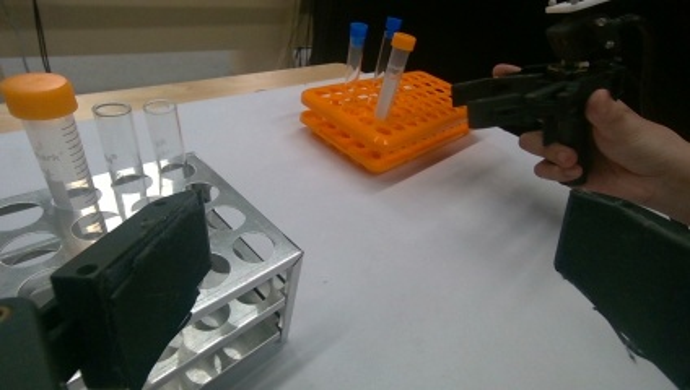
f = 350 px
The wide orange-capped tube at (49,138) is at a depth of one hundred thirty-five millimetres.
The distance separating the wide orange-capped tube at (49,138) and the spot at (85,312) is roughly one hundred fifteen millimetres.
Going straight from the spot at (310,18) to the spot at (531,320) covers one thousand eight hundred ninety millimetres.
